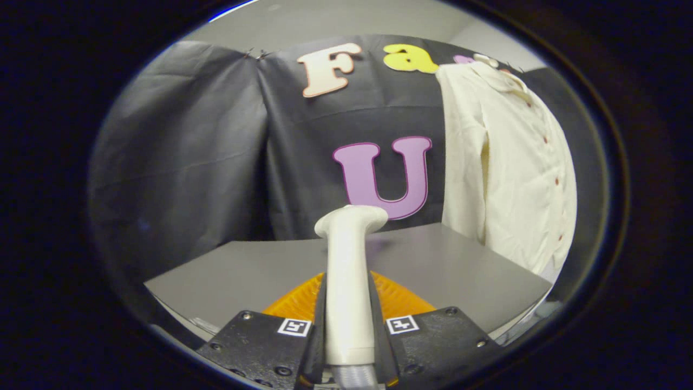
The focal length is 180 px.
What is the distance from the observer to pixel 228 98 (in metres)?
0.39

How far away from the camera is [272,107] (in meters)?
0.52

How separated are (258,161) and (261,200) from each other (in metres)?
0.14

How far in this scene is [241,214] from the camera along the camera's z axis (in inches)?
16.35

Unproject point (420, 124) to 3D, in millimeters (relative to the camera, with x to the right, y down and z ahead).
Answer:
(230, -293, 496)

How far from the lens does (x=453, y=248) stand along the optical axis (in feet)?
0.69

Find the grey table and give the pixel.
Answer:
[459,271]

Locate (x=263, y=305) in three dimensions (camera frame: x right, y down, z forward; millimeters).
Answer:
(-88, 120, 134)

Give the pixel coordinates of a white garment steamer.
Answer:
(348, 271)

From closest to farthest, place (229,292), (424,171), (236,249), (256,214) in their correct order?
(229,292)
(236,249)
(256,214)
(424,171)

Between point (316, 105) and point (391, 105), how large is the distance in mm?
257

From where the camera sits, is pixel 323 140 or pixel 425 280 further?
pixel 323 140

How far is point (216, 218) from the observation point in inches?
14.06

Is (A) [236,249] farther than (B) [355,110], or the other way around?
(B) [355,110]

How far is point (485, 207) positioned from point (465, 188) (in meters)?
0.05

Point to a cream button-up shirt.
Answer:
[508,163]

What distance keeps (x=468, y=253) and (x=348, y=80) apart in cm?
67.2

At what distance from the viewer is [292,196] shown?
560 mm

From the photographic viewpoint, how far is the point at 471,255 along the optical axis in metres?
0.18

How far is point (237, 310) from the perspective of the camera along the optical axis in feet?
0.39
